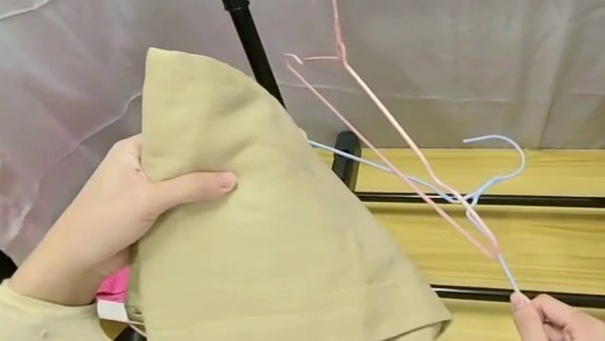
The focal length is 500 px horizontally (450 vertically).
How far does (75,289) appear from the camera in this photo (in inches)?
14.17

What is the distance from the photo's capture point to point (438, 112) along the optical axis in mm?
766

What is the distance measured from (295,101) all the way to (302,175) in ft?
1.293

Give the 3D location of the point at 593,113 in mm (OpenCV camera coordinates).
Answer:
(434, -91, 715)

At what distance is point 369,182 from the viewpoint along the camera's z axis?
831mm

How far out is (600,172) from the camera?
731 millimetres

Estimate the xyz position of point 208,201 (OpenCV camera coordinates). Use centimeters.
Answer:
(-6.4, 2.2, 35.9)

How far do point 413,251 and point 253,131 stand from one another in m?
0.481

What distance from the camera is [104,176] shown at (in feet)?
1.164

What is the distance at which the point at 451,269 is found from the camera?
28.58 inches

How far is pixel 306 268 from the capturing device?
36.8cm

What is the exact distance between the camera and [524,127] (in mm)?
758

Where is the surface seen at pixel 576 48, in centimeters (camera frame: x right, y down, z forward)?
(36.5, -17.6, 62.6)

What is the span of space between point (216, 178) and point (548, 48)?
509 mm

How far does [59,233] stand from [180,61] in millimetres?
145

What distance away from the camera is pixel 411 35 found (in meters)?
0.651
